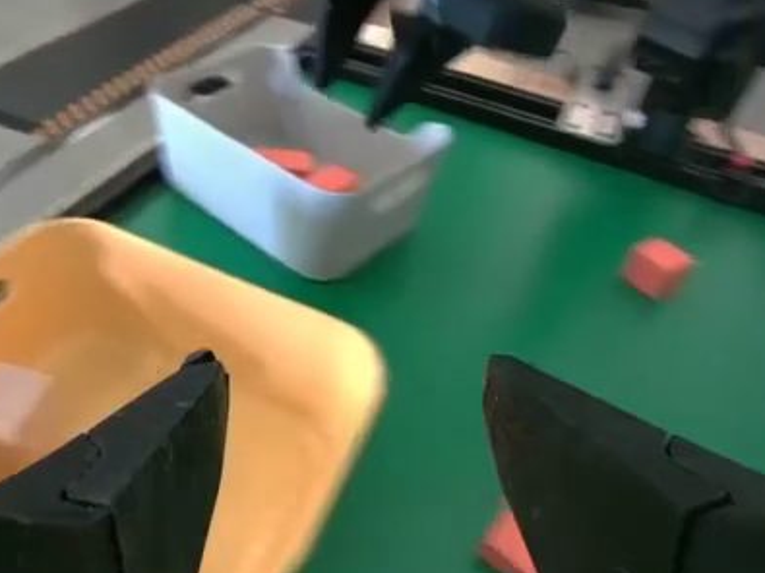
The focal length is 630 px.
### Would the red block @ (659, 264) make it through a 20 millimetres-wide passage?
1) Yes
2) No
2)

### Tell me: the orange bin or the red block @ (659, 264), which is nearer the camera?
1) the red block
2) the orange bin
2)

